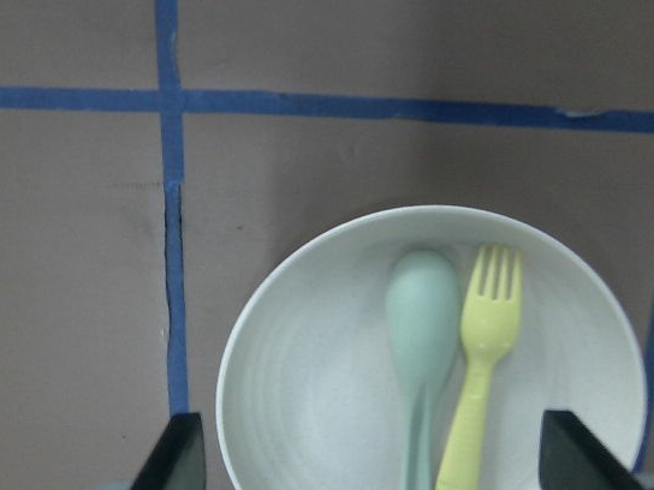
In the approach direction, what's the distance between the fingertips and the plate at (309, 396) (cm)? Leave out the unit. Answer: 12.0
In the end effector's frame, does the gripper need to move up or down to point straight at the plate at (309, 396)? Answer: down
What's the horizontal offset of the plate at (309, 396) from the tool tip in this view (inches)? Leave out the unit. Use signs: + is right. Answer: -1.0
